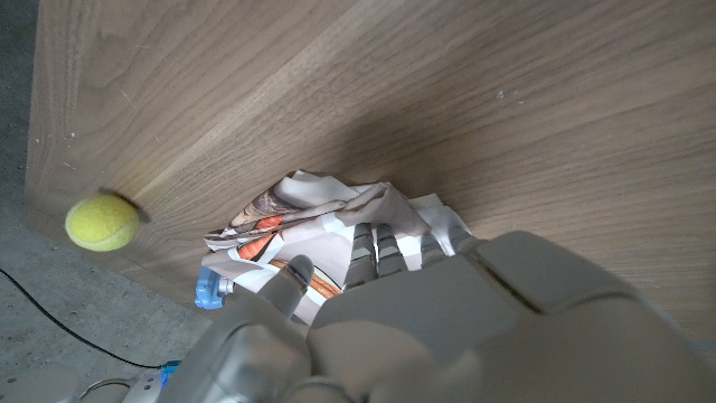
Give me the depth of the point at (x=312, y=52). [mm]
Approximately 140 mm.
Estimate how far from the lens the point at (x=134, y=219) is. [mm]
Approximately 369 mm.
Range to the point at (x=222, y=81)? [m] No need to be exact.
Approximately 0.17 m.
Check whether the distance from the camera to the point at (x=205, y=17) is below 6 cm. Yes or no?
No.
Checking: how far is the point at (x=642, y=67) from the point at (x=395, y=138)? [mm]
Approximately 113 mm.
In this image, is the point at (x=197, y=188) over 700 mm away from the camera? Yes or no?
No.
